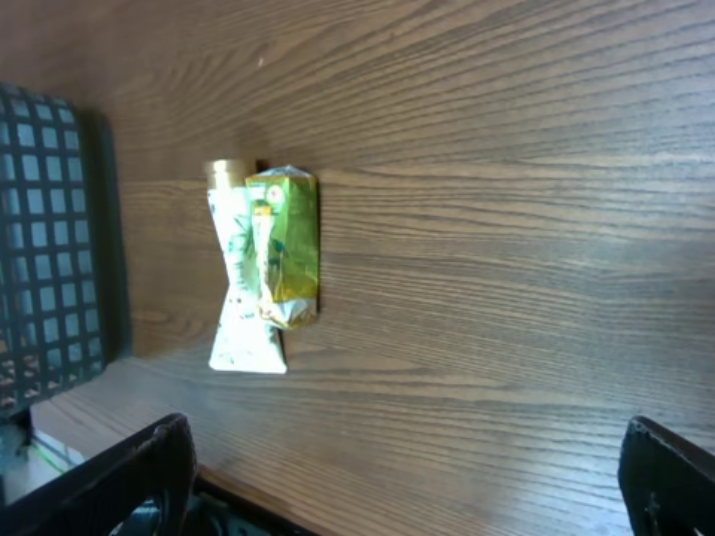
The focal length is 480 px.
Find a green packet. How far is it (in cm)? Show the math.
Location: (282, 270)
Endpoints: (281, 167), (281, 328)
Size in the image = 328 − 167 = 161 px
Actual size ≈ 13.8 cm
Depth = focal length × actual size ÷ size in the image = 480 × 13.8 ÷ 161 = 41.1 cm
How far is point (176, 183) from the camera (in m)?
0.545
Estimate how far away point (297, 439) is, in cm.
49.3
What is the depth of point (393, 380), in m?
0.418
